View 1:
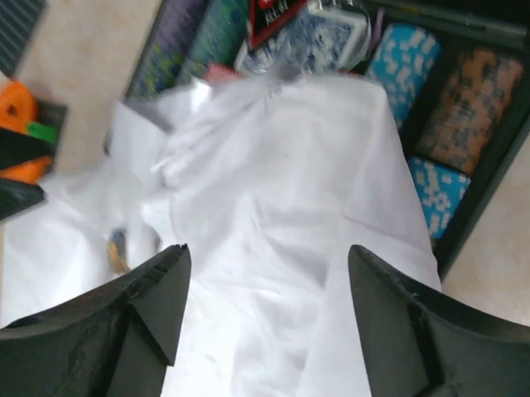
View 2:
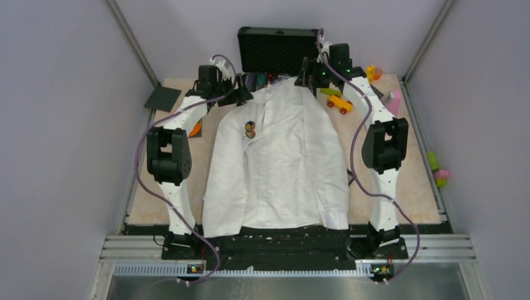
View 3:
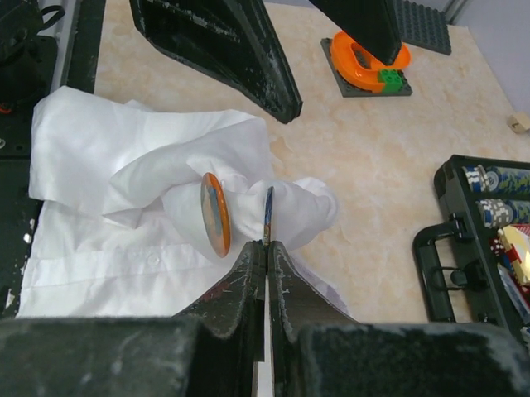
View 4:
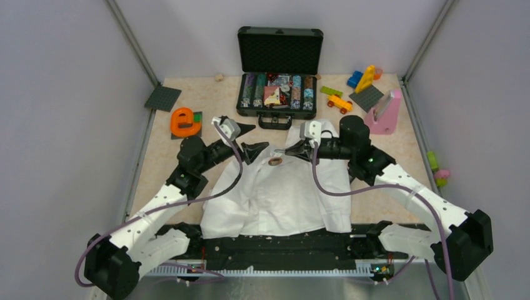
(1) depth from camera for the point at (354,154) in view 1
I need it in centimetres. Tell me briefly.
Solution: Estimated at 20.0cm.
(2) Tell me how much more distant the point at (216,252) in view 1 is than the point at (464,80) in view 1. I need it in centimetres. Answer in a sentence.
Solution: My estimate is 6.6cm.
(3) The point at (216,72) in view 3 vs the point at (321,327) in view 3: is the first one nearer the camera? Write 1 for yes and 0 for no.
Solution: 0
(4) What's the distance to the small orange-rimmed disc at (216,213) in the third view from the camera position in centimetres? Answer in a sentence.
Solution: The camera is 17.6cm from the small orange-rimmed disc at (216,213) in the third view.
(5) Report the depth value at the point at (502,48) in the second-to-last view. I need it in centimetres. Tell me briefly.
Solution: Approximately 66.5cm.
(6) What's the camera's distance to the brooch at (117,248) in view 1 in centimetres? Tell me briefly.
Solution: 35.9cm from the camera.
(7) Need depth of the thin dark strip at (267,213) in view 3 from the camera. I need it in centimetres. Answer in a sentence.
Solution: The thin dark strip at (267,213) in view 3 sits about 15.7cm away.
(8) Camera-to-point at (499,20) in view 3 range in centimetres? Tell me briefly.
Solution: Roughly 67.0cm from the viewpoint.
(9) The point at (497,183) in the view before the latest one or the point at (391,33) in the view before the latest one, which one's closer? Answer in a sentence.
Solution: The point at (391,33) in the view before the latest one is nearer.
